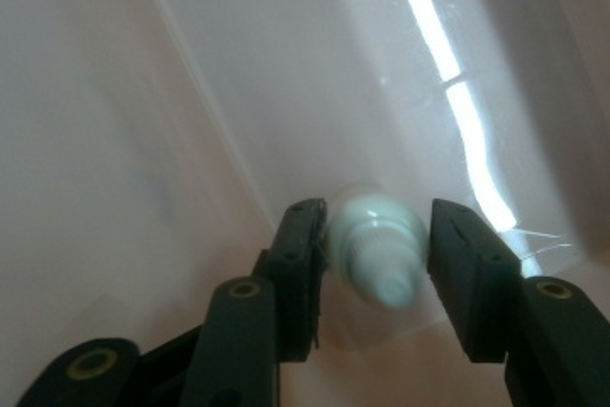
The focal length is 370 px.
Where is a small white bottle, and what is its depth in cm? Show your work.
Location: (375, 229)
Endpoints: (328, 231), (424, 263)
Apparent size = √((424 - 328)² + (263 - 231)²) = 101 px
True size ≈ 2.5 cm
Distance from the camera = focal length · true size / apparent size = 370 · 2.5 / 101 = 9.2 cm
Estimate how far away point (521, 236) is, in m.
0.154
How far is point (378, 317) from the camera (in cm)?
16.0
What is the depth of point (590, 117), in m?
0.145
